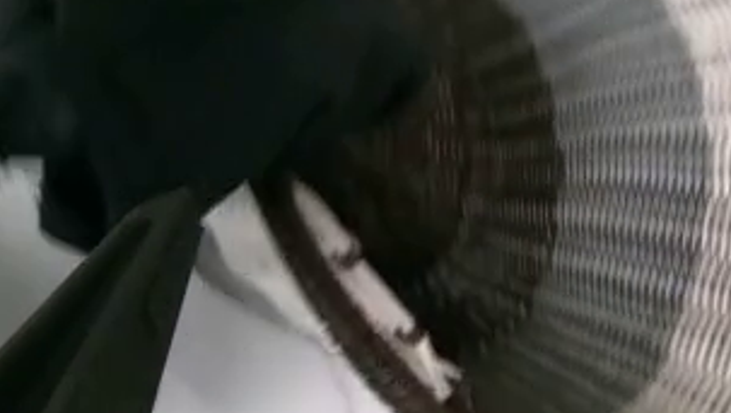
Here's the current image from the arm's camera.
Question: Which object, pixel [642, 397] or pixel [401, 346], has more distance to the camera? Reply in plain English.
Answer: That's pixel [642, 397].

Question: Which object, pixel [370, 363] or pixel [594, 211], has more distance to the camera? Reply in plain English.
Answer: That's pixel [594, 211].

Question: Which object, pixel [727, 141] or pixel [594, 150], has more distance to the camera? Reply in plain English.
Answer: That's pixel [594, 150].

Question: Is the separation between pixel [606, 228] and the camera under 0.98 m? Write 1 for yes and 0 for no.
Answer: 1

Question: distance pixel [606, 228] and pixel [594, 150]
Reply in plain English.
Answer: My estimate is 0.06 m.

